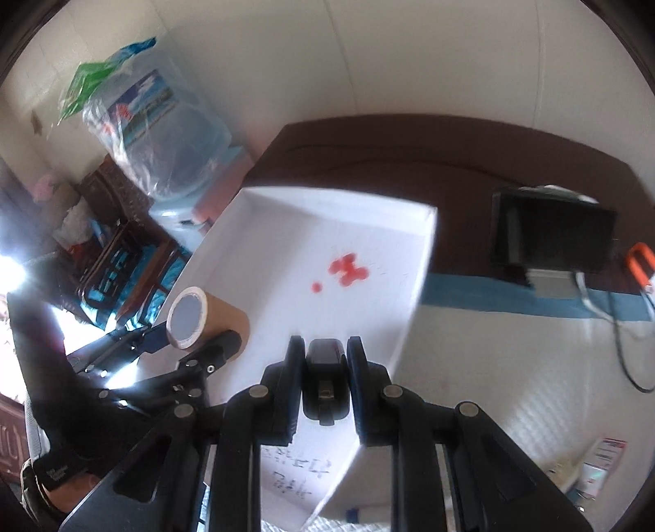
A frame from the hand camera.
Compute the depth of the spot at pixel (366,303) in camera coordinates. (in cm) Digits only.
23.0
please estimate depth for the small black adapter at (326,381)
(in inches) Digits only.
3.8
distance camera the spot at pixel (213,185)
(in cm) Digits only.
54.9
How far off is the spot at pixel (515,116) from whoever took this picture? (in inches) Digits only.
12.6
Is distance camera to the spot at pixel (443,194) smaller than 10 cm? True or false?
false
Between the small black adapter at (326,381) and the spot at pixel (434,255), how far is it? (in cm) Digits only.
18.8
